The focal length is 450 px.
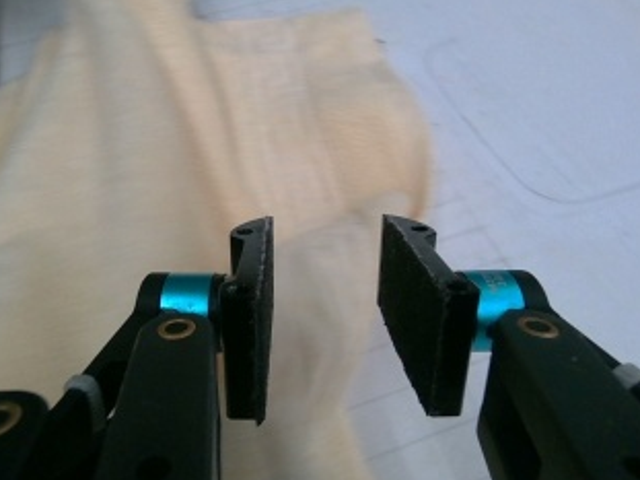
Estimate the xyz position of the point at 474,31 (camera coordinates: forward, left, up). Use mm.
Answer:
(314, -105, 142)

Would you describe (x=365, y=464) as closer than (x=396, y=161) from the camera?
Yes

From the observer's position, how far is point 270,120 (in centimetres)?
26.5

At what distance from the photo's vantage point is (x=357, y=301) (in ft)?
0.658

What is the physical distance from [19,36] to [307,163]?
0.249 meters

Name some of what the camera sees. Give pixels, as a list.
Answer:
- towel (101, 198)

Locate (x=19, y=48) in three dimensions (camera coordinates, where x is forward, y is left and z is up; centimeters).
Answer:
(30.1, 21.6, 13.8)

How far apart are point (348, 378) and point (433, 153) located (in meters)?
0.133

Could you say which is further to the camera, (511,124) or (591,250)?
(511,124)

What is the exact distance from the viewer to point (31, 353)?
173 millimetres

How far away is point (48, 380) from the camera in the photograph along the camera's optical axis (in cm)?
16.7

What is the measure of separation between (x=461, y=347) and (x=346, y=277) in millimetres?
129

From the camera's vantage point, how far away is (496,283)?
8.2cm

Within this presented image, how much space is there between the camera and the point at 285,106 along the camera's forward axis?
0.892 ft

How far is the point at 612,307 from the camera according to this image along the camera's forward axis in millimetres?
204

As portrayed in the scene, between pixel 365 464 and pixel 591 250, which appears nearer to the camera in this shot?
pixel 365 464

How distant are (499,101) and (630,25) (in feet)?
0.420

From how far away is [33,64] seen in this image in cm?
28.3
